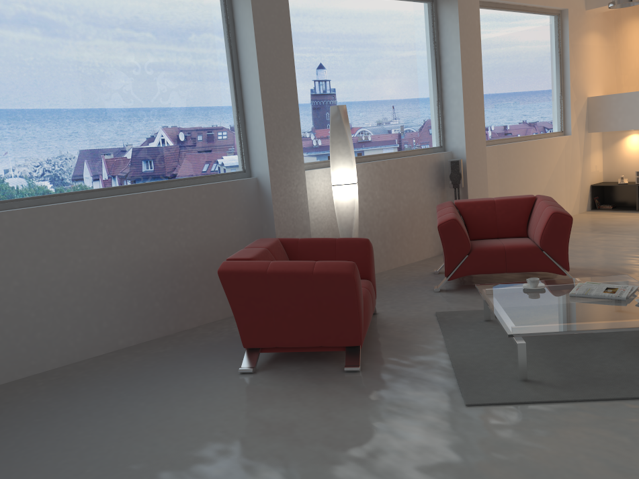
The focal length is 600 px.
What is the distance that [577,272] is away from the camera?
226 inches

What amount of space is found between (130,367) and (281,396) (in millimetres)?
1338

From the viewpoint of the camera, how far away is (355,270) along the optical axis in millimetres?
3834

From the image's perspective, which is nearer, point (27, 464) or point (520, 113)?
point (27, 464)

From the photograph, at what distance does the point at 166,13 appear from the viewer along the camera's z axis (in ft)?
16.1

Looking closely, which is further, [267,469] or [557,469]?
[267,469]

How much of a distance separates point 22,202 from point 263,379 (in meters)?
2.17

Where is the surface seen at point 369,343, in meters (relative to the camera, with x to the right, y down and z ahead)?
(0.36, 0.75, 4.31)

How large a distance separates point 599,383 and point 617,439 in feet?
1.96

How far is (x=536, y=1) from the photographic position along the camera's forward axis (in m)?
8.04

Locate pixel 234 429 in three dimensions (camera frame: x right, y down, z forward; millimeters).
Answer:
(-454, 1018, 3192)

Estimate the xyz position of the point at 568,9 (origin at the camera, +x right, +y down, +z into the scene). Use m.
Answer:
(3.58, -3.31, 8.57)

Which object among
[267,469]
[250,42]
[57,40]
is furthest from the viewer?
[250,42]

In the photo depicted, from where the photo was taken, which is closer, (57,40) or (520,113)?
(57,40)

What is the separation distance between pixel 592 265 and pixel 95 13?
5.07 m

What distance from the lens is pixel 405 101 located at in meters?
6.76

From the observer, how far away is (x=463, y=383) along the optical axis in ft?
11.4

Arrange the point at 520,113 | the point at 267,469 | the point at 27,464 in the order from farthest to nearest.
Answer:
1. the point at 520,113
2. the point at 27,464
3. the point at 267,469

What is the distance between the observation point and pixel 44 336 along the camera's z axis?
4.34 m

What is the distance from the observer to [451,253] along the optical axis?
17.7ft

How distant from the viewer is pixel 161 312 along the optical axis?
4915mm

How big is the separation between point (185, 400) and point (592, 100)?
7942 mm

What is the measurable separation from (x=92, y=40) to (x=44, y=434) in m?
2.89
